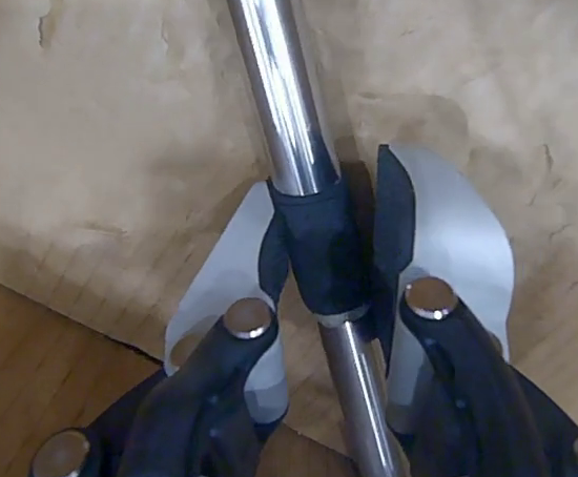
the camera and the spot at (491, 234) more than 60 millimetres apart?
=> yep
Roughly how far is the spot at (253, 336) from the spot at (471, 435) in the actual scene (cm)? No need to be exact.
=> 4 centimetres
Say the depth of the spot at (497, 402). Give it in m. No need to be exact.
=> Close to 0.07 metres.
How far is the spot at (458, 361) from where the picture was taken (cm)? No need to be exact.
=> 8 centimetres, roughly.
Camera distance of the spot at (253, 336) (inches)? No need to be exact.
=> Roughly 4 inches.
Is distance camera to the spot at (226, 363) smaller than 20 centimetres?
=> yep
